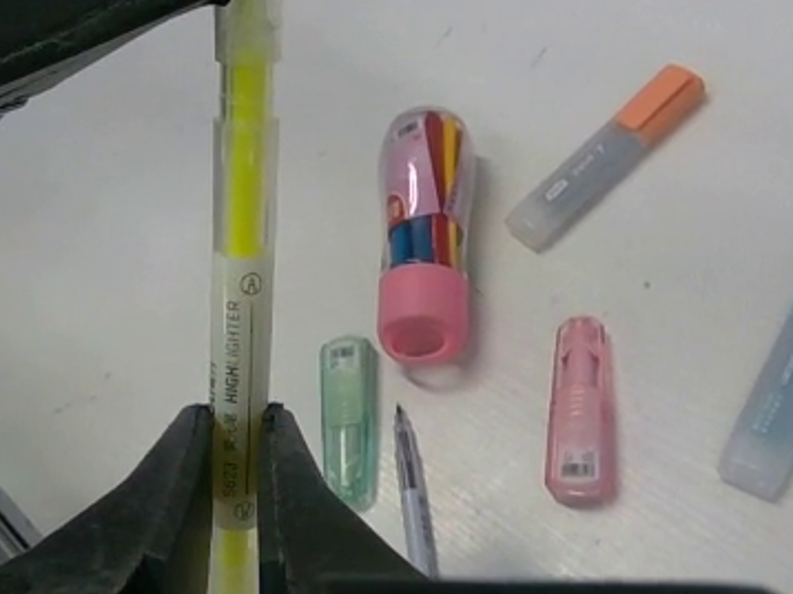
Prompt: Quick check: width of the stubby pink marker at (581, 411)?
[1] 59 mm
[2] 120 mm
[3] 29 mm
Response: [3] 29 mm

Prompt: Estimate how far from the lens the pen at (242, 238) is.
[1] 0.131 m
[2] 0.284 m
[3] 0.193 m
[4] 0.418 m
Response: [1] 0.131 m

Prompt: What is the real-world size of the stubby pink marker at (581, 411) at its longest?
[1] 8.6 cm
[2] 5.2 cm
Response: [1] 8.6 cm

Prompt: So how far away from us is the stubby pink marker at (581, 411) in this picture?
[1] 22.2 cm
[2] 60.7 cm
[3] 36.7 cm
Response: [3] 36.7 cm

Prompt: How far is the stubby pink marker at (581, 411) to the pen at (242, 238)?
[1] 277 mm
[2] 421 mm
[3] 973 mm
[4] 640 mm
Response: [1] 277 mm

